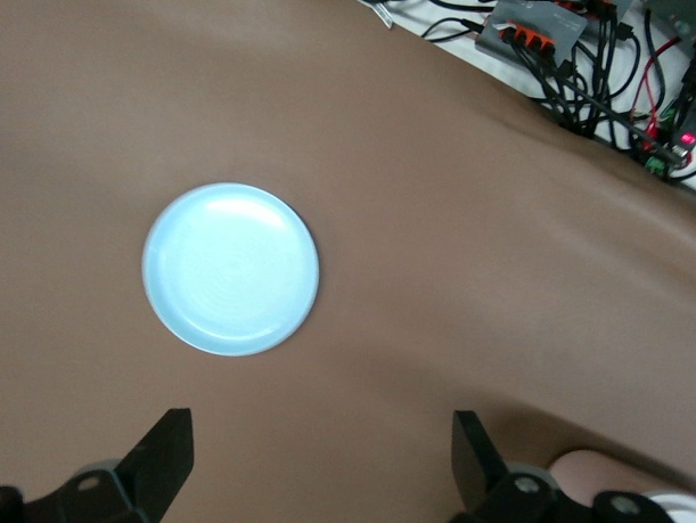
(1) What's the difference between how far the spot at (x=206, y=307) is and how far the spot at (x=140, y=475) is from the camera? [cm]
Solution: 37.6
(2) Compute the depth of the spot at (x=515, y=225) in camera coordinates. [cm]
Solution: 50.2
(3) how far between the spot at (x=694, y=204) and the spot at (x=465, y=381)
[cm]
Solution: 33.2
(4) Give me the range from the camera to the spot at (x=609, y=108). [cm]
Solution: 47.0
(5) i need the depth for the spot at (x=465, y=381)
[cm]
Solution: 51.0
(6) Under 30 centimeters from the camera, the spot at (x=224, y=228)? (Y/N)
Solution: N
(7) What's the 3D distance the spot at (x=140, y=475) to the spot at (x=206, y=307)? [cm]
Solution: 39.0
(8) For this image, determine the depth of the spot at (x=694, y=204). [cm]
Solution: 50.1
